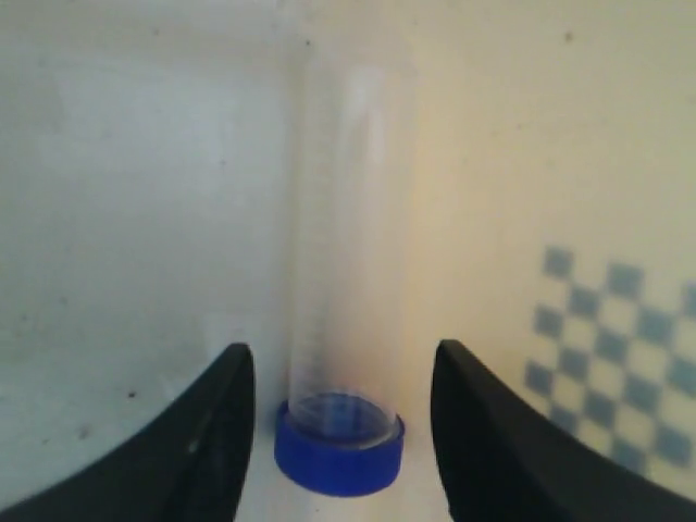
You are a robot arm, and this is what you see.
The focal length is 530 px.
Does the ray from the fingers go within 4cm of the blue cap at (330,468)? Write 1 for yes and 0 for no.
1
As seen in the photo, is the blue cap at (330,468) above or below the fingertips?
below
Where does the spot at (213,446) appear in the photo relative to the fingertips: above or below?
below
